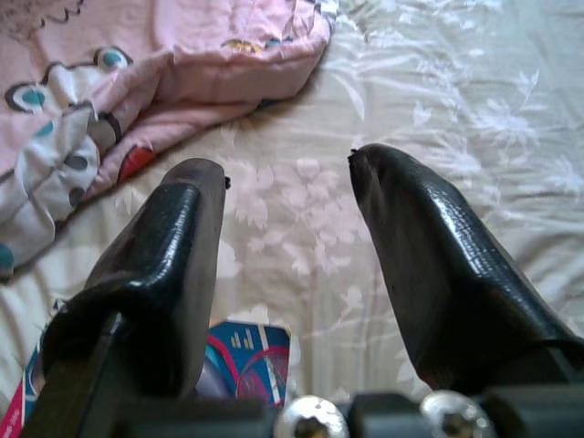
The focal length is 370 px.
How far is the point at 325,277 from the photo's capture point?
35.4 centimetres

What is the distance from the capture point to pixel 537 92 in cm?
53.1

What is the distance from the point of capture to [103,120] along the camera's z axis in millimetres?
386

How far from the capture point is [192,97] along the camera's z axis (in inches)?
17.65

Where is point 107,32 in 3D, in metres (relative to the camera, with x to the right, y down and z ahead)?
(-0.273, -0.277, 0.544)

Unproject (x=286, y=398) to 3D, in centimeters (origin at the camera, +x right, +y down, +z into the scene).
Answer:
(-0.2, 14.9, 29.7)

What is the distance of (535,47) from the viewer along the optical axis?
591mm

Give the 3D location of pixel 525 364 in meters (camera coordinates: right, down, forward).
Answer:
(0.040, 0.025, 0.061)

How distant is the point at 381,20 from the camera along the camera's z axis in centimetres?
62.9

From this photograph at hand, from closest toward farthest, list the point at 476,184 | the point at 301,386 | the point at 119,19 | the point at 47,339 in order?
the point at 47,339
the point at 301,386
the point at 476,184
the point at 119,19

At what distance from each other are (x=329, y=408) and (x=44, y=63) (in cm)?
61.0

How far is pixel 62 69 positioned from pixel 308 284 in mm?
443

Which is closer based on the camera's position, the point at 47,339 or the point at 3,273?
the point at 47,339

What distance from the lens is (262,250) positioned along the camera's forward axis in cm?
36.8

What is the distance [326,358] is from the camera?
315 millimetres

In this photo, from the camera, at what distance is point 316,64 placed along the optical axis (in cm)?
50.3

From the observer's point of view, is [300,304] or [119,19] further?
[119,19]

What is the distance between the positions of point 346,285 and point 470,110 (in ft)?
1.093

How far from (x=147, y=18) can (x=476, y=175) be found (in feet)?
1.753

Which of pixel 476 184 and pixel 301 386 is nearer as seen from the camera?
pixel 301 386

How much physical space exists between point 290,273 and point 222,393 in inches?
4.80

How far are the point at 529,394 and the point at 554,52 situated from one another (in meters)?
0.728

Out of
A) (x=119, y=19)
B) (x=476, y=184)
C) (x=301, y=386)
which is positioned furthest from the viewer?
(x=119, y=19)
